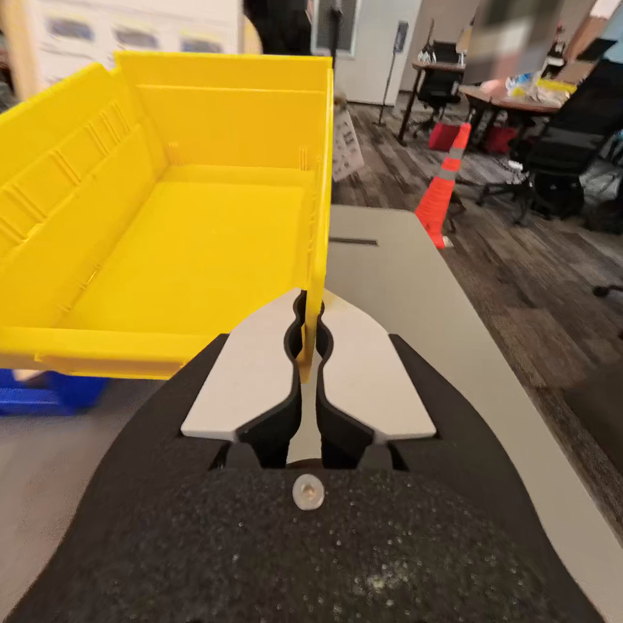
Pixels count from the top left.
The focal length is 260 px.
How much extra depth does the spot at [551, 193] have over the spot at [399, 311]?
1998 mm
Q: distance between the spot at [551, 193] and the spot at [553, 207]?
153 mm
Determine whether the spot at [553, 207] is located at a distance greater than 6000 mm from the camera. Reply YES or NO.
NO
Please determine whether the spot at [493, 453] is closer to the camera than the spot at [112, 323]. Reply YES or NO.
YES
